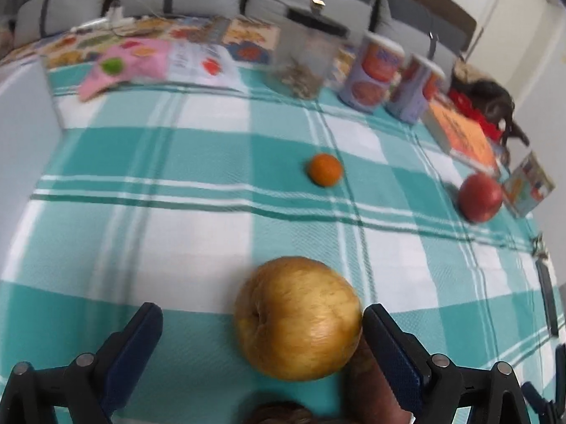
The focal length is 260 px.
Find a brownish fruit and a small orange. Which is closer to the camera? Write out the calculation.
Brownish fruit: pixel (297, 314), depth ≈ 10.4 cm
Small orange: pixel (325, 169), depth ≈ 21.5 cm
Comparison: 10.4 < 21.5
Answer: brownish fruit
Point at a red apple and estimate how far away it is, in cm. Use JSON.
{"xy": [481, 196], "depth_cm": 23.0}
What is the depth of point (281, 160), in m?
0.235
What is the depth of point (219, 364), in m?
0.136
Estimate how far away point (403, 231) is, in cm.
22.3
